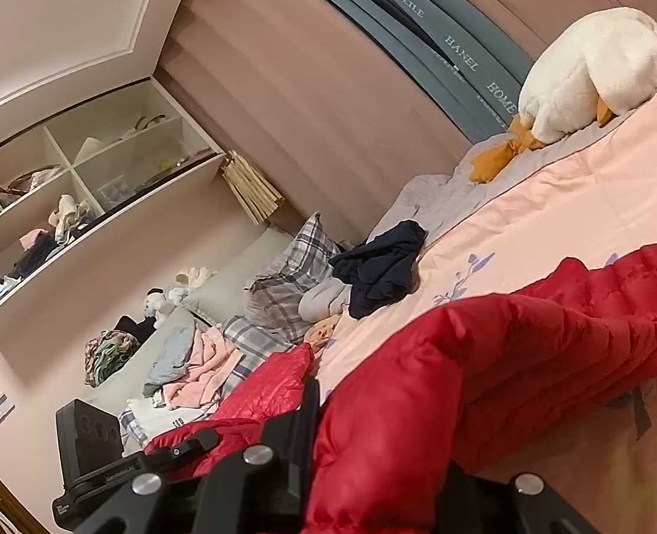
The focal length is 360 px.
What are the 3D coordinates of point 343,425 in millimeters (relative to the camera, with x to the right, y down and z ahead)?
(3, 36, 77)

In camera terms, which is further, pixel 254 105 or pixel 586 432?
pixel 254 105

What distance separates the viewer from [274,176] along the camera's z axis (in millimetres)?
2063

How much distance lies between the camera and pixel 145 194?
1.67m

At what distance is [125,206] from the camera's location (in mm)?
1571

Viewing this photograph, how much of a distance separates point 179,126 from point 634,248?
92.99 inches

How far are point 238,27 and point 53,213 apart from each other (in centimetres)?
136.3

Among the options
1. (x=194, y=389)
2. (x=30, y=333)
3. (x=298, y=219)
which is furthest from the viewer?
(x=298, y=219)

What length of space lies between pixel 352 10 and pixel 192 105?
1.25 metres

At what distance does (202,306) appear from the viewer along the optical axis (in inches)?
65.95

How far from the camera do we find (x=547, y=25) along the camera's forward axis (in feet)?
3.13

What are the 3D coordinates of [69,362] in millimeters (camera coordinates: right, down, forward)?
(-1236, 425, 1358)

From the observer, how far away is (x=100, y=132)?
1.75 meters

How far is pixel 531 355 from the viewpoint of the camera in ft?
0.32

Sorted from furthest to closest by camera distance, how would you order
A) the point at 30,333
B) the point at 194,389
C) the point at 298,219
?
the point at 298,219 → the point at 30,333 → the point at 194,389

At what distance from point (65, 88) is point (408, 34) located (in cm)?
181.1

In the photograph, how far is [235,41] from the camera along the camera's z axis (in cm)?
166.4

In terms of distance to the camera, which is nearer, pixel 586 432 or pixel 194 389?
pixel 586 432

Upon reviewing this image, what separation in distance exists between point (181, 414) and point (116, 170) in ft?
4.73

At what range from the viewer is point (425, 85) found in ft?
4.45

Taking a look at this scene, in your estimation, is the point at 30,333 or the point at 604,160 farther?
the point at 30,333

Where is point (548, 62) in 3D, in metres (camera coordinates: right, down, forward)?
(0.534, -0.519, 0.667)

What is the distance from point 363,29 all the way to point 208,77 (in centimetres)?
103.5
